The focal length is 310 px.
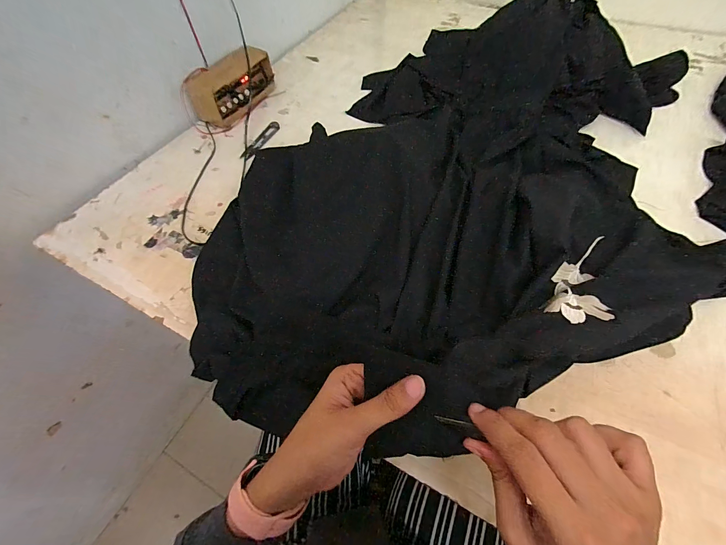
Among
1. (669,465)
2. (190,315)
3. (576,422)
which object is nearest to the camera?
(576,422)

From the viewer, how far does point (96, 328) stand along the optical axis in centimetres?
66.7

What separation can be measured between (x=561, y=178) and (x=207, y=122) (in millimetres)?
657

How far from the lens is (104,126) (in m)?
0.534

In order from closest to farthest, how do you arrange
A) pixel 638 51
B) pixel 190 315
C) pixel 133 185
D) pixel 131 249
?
pixel 190 315 < pixel 131 249 < pixel 133 185 < pixel 638 51

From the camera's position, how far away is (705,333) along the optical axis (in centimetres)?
38.4

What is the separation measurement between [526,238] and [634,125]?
447 mm

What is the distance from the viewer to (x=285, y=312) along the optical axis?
37.9 cm

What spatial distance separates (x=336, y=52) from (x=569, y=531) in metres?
0.964

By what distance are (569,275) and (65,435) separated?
1036mm

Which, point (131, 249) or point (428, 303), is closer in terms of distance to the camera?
point (428, 303)

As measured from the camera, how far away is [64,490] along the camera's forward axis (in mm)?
755

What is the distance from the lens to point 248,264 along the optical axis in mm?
403

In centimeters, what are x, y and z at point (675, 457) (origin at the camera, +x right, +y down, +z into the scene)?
(32.5, 19.3, 32.0)

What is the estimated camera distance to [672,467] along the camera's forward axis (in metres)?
0.317

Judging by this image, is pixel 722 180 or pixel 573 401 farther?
pixel 722 180

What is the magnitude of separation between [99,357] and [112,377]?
3.42 inches

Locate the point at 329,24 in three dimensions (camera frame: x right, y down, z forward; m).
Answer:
(-0.096, -0.709, 0.882)

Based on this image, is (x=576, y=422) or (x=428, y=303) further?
(x=428, y=303)

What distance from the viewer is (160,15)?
52.7cm

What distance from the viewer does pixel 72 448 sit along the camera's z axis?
725 millimetres

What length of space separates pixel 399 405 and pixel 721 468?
0.371 meters

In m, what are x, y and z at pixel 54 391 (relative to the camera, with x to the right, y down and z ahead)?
(-0.627, 0.242, 0.625)
